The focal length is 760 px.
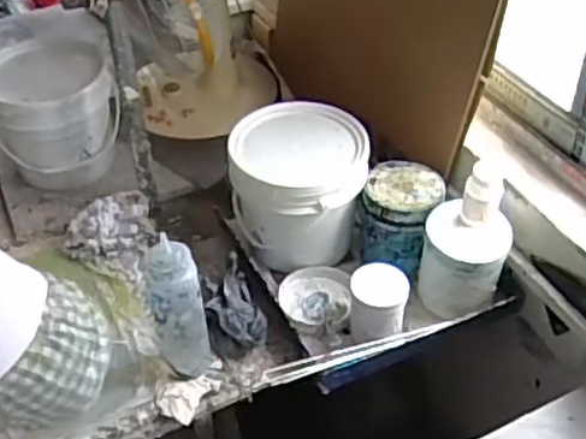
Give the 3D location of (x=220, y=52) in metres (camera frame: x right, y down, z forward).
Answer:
(-0.130, -0.303, 1.378)

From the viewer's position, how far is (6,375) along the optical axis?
1.794 ft

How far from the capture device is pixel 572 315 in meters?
1.00

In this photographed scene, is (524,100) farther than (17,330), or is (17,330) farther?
(524,100)

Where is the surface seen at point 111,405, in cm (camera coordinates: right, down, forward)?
(-22.7, 23.3, 97.2)

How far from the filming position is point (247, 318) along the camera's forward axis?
1.06 m

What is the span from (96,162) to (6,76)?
0.661 feet

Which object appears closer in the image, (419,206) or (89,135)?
(419,206)

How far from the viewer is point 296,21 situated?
1487 millimetres

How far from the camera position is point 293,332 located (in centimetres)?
105.6

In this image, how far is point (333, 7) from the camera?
4.554 feet

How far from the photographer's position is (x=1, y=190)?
4.424ft

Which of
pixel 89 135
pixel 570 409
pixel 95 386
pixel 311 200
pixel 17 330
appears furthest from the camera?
pixel 89 135

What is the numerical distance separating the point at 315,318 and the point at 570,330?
352mm

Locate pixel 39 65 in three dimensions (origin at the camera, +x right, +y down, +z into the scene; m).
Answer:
(-0.430, -0.262, 1.308)

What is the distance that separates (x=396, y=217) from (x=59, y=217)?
1.908 feet

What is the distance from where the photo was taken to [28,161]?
1281mm

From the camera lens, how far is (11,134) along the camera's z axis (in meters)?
1.26

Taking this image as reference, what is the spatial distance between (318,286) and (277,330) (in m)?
0.12

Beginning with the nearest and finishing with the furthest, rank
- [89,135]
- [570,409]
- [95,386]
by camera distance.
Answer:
1. [95,386]
2. [570,409]
3. [89,135]

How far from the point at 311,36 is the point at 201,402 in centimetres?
76.7

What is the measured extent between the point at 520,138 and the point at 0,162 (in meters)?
0.91
